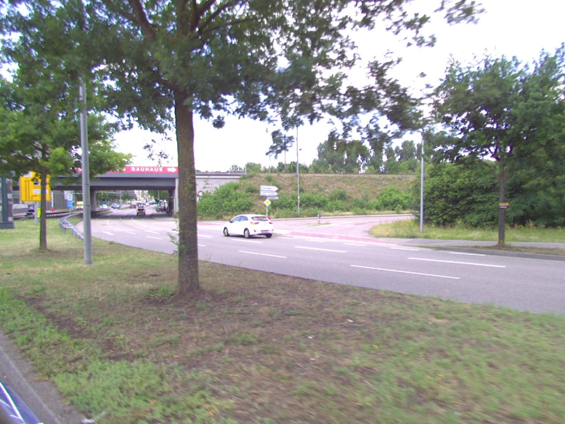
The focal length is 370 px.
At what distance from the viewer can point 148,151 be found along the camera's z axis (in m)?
8.17

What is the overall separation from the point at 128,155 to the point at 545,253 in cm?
1706

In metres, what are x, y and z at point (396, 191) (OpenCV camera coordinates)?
(18.86, -3.28, 59.95)

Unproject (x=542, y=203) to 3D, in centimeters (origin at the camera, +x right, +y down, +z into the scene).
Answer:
(1565, -48, 2149)

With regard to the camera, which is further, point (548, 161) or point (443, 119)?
point (548, 161)

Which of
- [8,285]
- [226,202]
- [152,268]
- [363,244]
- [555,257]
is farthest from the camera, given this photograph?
[226,202]

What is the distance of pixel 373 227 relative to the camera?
126 ft

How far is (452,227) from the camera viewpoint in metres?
26.5

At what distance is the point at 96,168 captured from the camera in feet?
43.1

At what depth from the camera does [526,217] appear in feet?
76.1

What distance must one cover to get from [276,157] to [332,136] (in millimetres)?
2621

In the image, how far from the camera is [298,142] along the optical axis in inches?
150

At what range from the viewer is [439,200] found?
2715cm

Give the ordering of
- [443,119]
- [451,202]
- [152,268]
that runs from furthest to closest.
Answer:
1. [451,202]
2. [152,268]
3. [443,119]

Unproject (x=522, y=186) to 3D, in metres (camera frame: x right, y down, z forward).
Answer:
(17.31, -1.75, 25.82)

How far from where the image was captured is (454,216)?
26.1m

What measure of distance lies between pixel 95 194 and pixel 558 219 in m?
82.6

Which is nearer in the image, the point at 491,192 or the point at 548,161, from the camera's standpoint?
the point at 548,161

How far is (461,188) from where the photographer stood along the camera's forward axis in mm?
25367

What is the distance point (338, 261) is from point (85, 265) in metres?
7.87

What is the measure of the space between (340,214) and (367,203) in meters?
7.70

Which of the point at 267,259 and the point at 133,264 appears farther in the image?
the point at 267,259

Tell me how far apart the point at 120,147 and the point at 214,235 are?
560 inches
